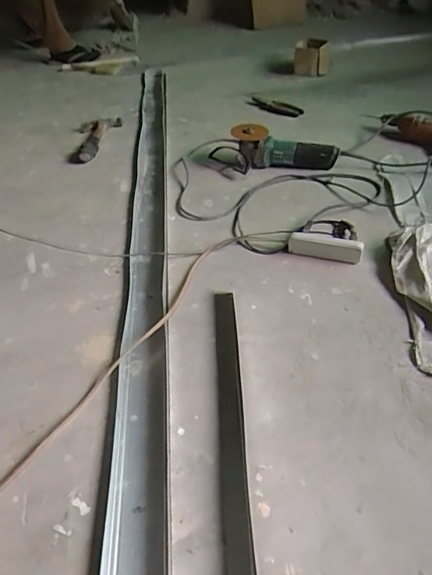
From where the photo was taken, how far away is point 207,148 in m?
1.30

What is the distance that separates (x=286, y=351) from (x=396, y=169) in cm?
68.3

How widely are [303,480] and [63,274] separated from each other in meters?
0.62

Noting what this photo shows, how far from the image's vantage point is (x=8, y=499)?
0.58 meters

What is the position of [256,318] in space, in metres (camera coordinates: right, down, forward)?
(0.072, 0.055, 0.792)

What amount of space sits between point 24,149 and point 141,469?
3.747ft

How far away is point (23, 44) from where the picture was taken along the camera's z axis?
1975 millimetres

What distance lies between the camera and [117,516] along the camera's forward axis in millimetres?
569

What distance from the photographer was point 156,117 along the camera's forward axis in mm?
1514

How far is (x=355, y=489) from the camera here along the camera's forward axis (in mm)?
560

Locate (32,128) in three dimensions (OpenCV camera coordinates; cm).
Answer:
(-61.3, -53.0, 148.1)

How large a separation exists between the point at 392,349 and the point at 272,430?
0.813 feet

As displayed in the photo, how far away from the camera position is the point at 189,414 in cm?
66.1

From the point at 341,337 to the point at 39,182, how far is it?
918 mm

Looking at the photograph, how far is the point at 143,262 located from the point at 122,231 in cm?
12.1

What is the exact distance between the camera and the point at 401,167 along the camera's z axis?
1144 millimetres

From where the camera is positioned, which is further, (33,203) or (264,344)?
(33,203)

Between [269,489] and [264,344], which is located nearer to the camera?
[269,489]

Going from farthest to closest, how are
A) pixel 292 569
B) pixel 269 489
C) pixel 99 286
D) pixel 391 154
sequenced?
pixel 391 154, pixel 99 286, pixel 269 489, pixel 292 569

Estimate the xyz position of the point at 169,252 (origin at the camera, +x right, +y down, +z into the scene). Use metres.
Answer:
(-0.098, -0.075, 0.935)

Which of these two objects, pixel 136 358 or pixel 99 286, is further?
pixel 99 286

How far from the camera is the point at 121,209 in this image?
1092 mm

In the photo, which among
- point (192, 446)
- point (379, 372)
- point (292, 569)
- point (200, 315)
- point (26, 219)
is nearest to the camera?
point (292, 569)
